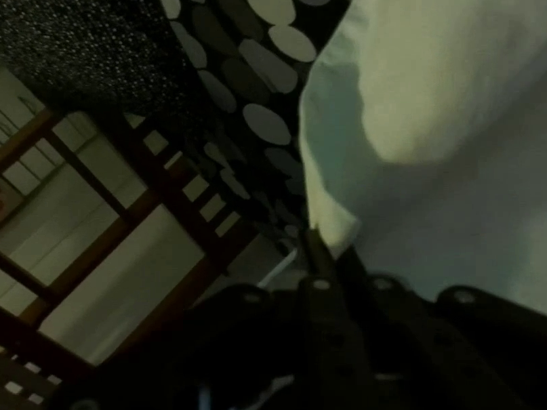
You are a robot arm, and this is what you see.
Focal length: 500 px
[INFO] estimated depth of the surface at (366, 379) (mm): 87
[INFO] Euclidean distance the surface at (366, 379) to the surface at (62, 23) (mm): 721
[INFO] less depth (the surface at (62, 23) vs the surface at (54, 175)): surface at (62, 23)
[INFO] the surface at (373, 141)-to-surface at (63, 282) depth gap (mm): 1136
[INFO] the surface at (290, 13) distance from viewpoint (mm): 512
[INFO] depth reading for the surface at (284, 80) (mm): 626
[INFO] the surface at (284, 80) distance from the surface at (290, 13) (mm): 121
